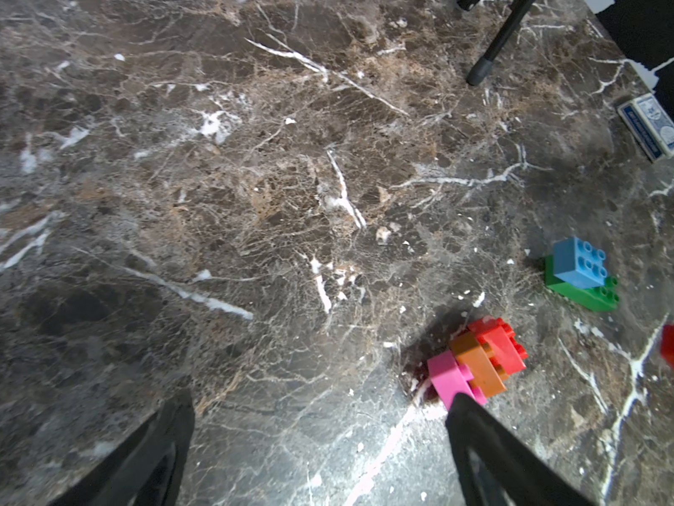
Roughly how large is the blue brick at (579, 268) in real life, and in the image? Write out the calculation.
Physical span ≈ 4.1 cm
Endpoints: (579, 239), (580, 288)
Apparent span = sqrt((580 - 579)^2 + (288 - 239)^2) = 49 px
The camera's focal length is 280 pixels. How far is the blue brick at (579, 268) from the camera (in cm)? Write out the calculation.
Distance from the camera = focal length * physical span / apparent span = 280 * 4.1 / 49 = 23.4 cm
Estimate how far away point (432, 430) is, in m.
0.20
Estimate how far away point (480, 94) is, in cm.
34.0
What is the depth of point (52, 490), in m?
0.14
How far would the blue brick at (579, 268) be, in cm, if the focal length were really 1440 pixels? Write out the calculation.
Distance from the camera = focal length * physical span / apparent span = 1440 * 4.1 / 49 = 120.5 cm
